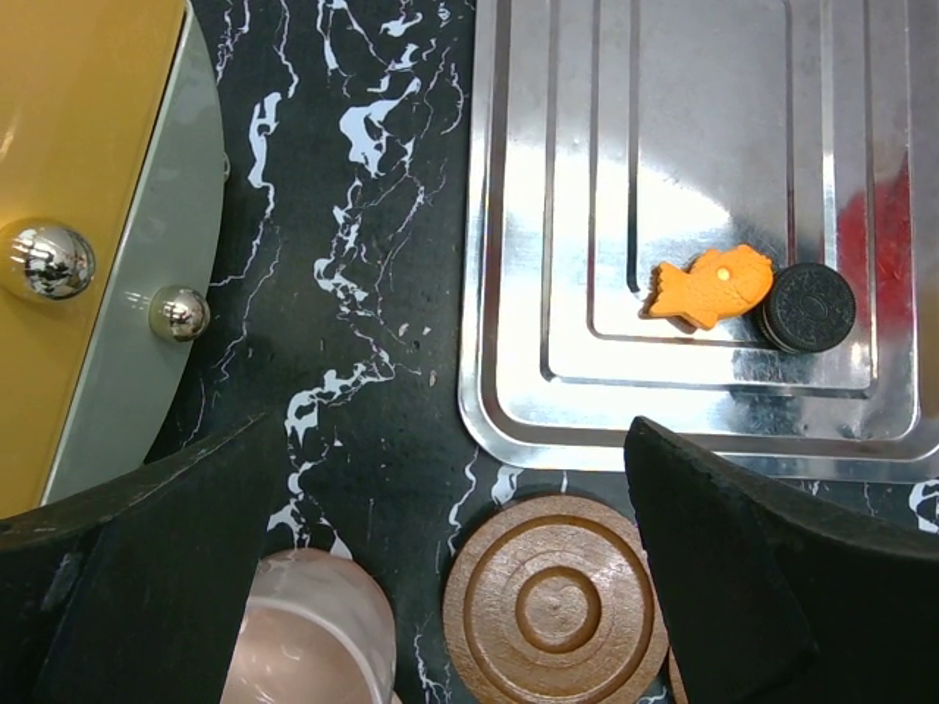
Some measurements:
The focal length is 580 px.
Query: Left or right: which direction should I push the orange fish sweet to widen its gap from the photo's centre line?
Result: Right.
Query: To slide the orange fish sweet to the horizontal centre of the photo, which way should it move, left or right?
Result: Left.
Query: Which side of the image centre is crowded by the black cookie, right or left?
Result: Right.
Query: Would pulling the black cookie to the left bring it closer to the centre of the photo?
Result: Yes.
